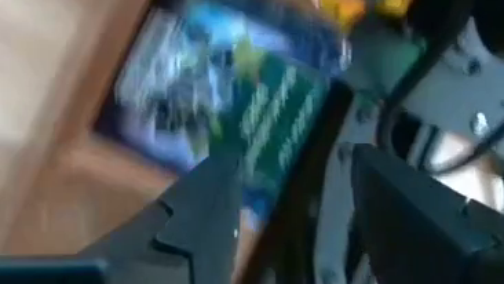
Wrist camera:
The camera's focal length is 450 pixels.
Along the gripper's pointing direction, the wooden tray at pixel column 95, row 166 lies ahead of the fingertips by 3 centimetres.
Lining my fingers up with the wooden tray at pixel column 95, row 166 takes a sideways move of 6 centimetres to the left.
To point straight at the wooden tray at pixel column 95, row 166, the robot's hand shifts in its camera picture down.
